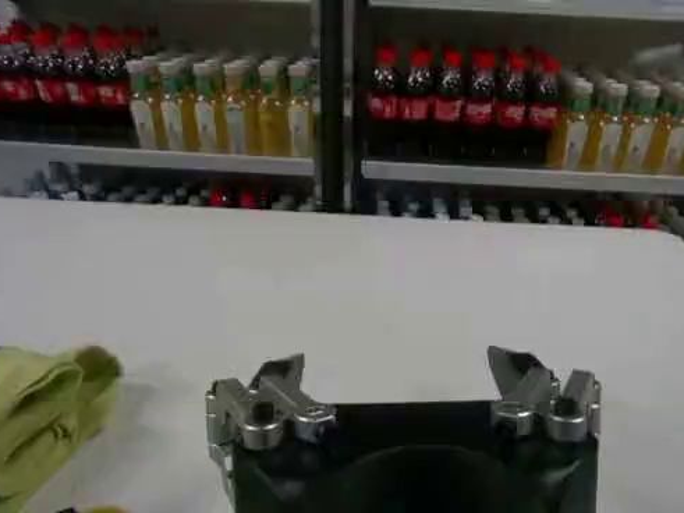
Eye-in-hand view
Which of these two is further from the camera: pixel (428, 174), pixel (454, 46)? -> Pixel (454, 46)
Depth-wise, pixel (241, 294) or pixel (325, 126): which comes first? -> Pixel (241, 294)
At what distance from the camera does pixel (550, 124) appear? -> 0.990m
